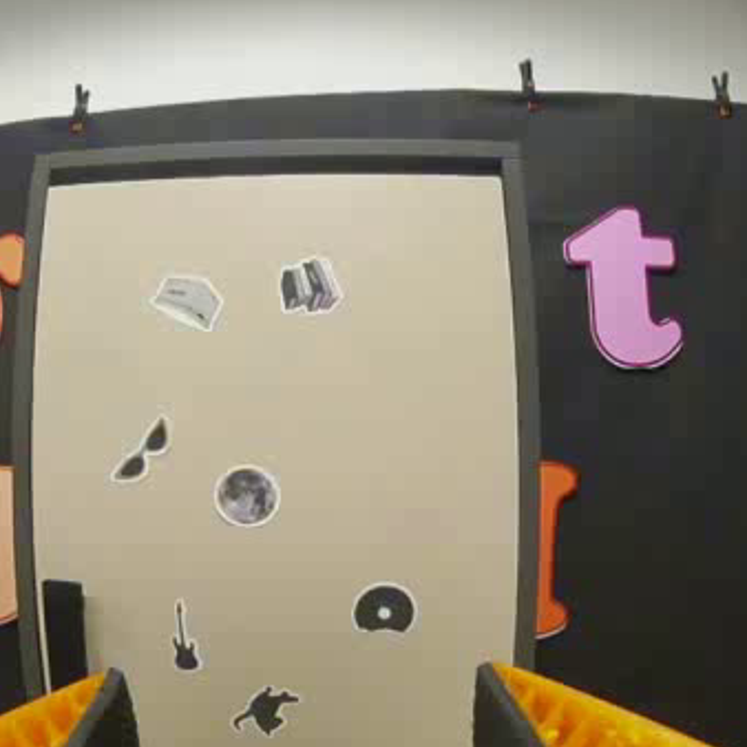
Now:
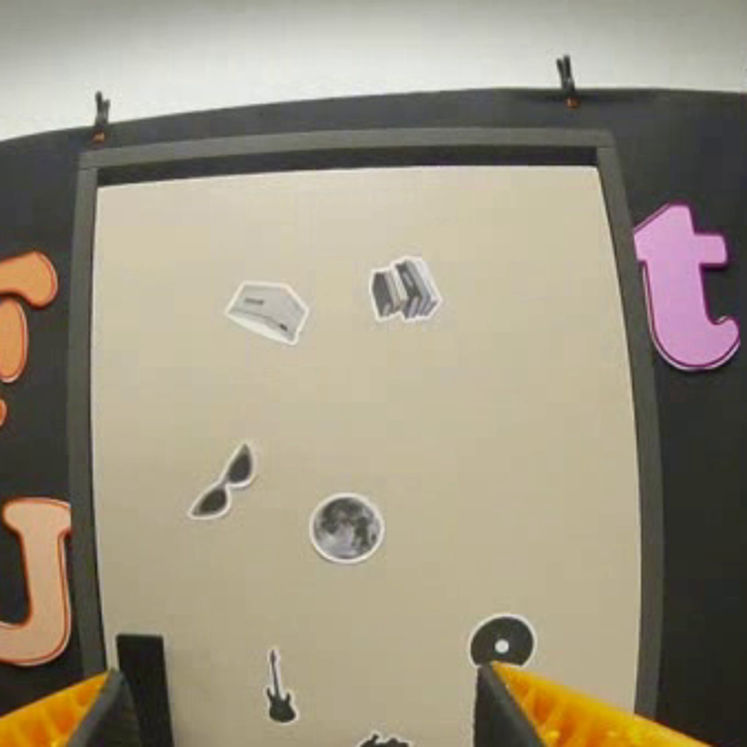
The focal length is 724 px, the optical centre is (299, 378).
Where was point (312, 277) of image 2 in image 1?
[228, 272]
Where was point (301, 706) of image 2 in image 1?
[203, 655]
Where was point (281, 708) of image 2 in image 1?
[186, 656]
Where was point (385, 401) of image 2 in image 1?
[287, 385]
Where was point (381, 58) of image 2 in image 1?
[358, 54]
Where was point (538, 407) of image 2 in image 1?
[426, 396]
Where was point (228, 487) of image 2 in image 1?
[146, 455]
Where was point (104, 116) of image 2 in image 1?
[84, 106]
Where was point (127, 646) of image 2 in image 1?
[50, 591]
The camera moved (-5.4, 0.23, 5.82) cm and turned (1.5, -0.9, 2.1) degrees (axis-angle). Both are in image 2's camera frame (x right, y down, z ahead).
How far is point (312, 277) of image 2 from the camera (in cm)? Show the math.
In image 1: (228, 272)
Lens distortion: too large to triangulate
Estimated depth ≈ 46.3 cm
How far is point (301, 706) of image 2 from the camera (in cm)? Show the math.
In image 1: (203, 655)
Lens distortion: too large to triangulate
Estimated depth ≈ 42.1 cm
